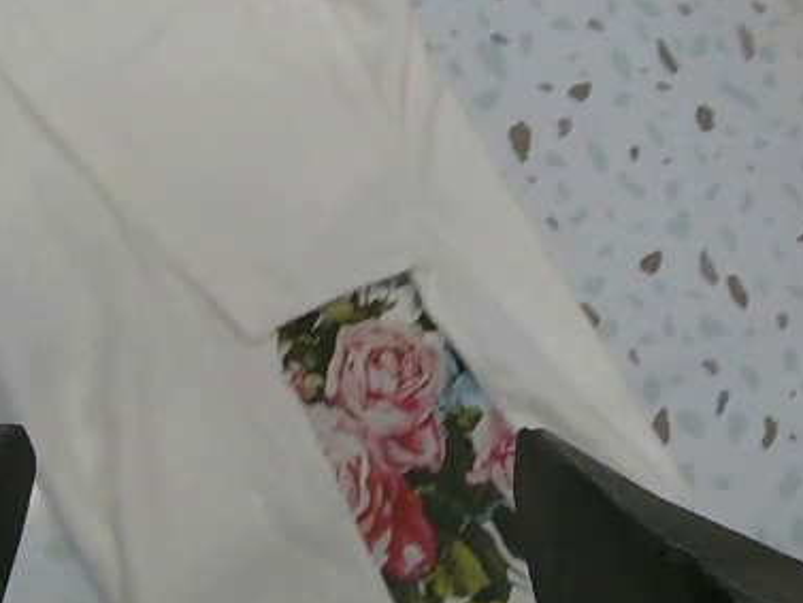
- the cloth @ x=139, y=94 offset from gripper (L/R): 7.3 cm to the left
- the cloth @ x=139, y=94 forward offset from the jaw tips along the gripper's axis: 25.4 cm
